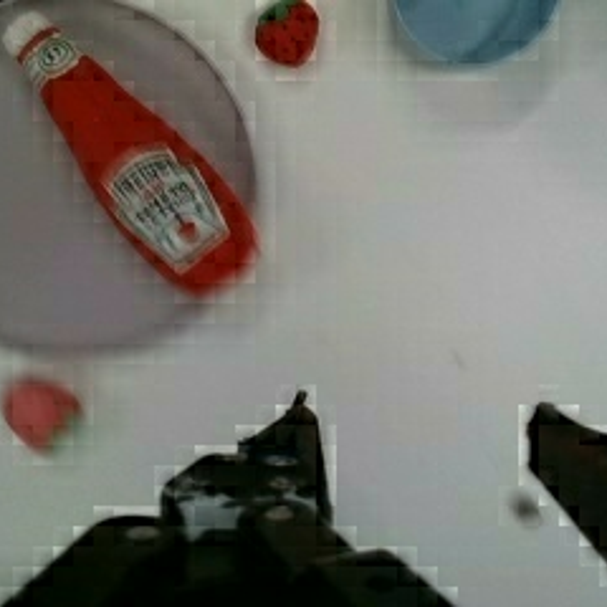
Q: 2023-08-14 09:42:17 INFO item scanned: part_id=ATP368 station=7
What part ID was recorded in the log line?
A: The recorded part ID was ATP368.
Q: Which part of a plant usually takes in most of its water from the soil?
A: The roots take in most of a plant's water from the soil.
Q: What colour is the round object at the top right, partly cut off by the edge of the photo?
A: Blue
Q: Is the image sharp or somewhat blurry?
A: Somewhat blurry, with compression artifacts
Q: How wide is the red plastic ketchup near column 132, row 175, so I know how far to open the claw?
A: 0.06 meters.
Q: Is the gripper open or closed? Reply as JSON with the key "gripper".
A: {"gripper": "open"}
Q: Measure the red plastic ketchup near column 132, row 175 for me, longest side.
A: 0.21 meters.
